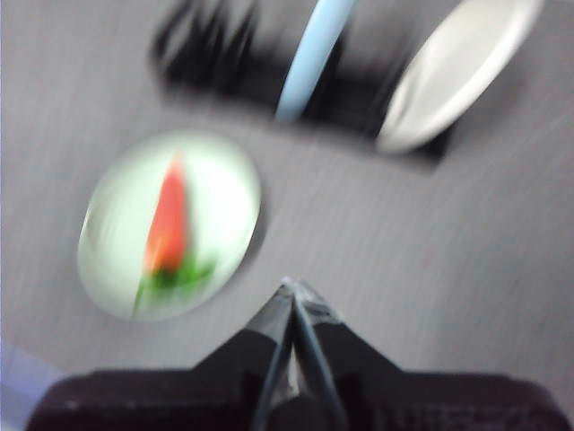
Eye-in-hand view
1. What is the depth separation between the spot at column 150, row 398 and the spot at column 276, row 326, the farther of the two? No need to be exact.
5 centimetres.
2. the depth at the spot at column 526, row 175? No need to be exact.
50 centimetres.
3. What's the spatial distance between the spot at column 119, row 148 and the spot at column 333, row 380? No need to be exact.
56 centimetres.
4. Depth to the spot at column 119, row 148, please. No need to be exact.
56 centimetres.
